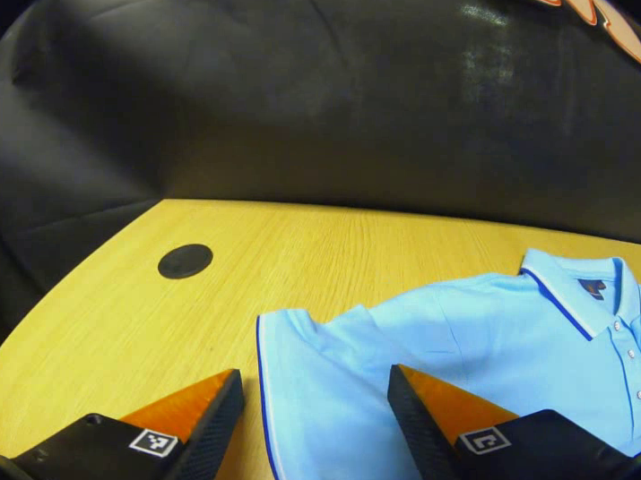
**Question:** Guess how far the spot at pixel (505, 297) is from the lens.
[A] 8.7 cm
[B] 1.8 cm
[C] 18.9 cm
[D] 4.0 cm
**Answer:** C

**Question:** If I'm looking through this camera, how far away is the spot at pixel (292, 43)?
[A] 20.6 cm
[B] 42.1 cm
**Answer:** A

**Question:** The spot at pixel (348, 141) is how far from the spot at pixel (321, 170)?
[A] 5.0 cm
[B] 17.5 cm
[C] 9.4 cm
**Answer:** A

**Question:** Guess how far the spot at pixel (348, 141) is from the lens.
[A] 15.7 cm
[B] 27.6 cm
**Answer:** B

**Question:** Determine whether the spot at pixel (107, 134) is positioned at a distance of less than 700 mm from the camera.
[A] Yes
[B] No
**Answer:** A

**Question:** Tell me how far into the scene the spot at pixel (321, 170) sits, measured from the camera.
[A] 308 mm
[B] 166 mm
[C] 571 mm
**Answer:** A

